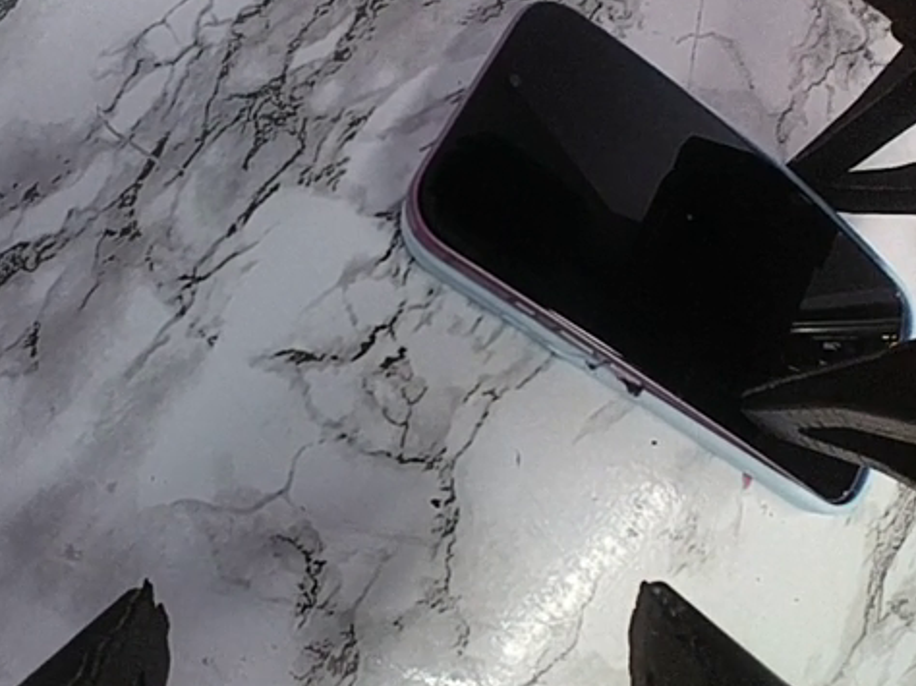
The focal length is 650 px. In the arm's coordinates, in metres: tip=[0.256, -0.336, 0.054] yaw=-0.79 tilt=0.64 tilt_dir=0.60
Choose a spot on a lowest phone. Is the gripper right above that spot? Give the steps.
Lowest phone: pixel (582, 200)
Where the gripper would land: (371, 567)
Gap right in the picture ≈ 0.046 m
Gap up in the picture ≈ 0.080 m
Picture right, in the arm's axes = (cos(yaw), sin(yaw)) = (cos(-0.79), sin(-0.79)) = (0.704, -0.710)
Picture up, in the arm's axes = (-sin(yaw), cos(yaw)) = (0.710, 0.704)
Move = gap right × picture right + gap up × picture up = 0.046 × (0.704, -0.710) + 0.080 × (0.710, 0.704) = (0.089, 0.024) m
Goal = tip + move = (0.256, -0.336) + (0.089, 0.024) = (0.345, -0.312) m
Length of the move = √(0.089² + 0.024²) = 0.092 m
Lined up (within 0.02 m)? 0.092 ≥ 0.02, so no
